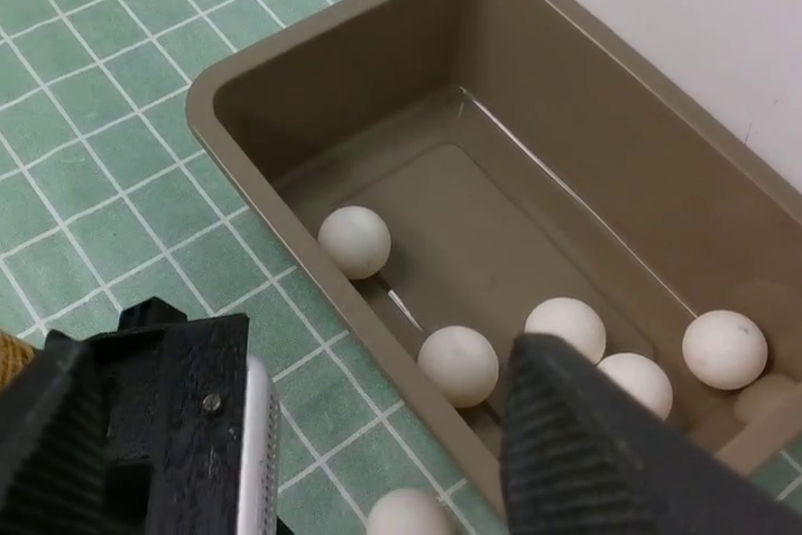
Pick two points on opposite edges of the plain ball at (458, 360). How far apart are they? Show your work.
Physical size ~ 3.9 cm
Edges: (434, 333), (489, 395)
Size in pixels = sqrt((489 - 434)**2 + (395 - 333)**2) = 83 px
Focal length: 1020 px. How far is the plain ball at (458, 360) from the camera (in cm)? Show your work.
Distance = focal length * physical size / size in pixels = 1020 * 3.9 / 83 = 47.9 cm
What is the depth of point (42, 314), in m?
0.541
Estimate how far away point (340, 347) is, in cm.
53.9
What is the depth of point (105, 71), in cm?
64.4
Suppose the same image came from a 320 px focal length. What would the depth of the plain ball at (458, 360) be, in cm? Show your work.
Distance = focal length * physical size / size in pixels = 320 * 3.9 / 83 = 15.0 cm
